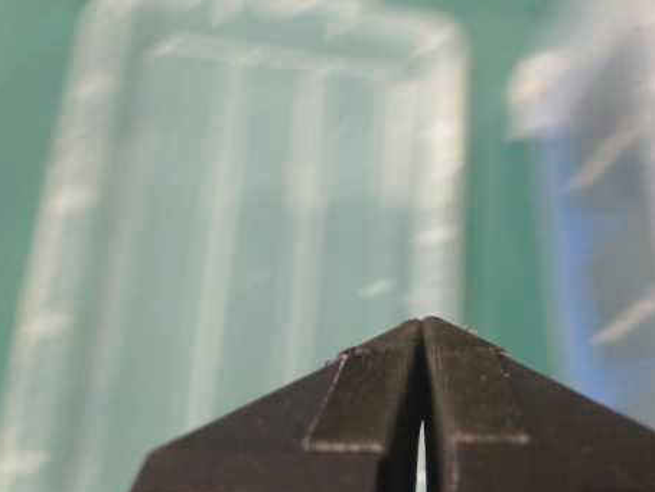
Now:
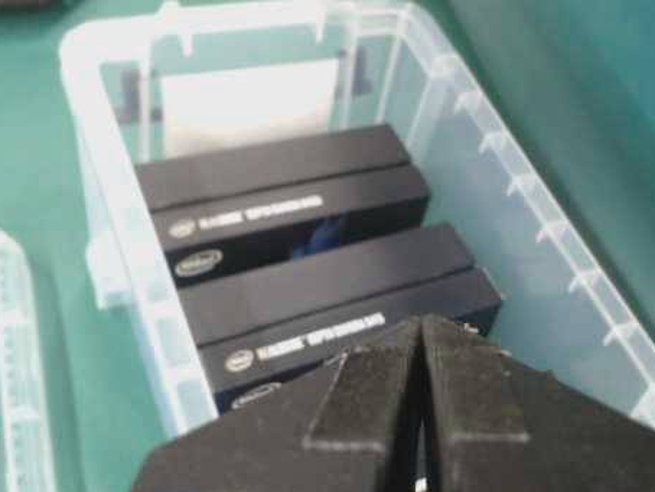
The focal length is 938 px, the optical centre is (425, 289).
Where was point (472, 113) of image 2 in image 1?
out of view
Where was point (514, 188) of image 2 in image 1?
out of view
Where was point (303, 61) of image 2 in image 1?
out of view
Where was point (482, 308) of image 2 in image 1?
out of view
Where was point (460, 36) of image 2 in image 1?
out of view
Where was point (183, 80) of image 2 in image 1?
out of view
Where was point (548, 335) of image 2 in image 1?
out of view
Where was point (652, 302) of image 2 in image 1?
out of view
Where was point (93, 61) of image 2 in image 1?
out of view
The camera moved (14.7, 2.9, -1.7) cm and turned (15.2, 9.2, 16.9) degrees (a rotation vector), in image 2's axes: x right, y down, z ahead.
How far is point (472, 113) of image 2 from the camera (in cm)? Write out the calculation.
In image 1: out of view, so can't triangulate
Estimated depth ≈ 47.7 cm
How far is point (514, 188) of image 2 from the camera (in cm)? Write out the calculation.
In image 1: out of view, so can't triangulate
Estimated depth ≈ 45.2 cm
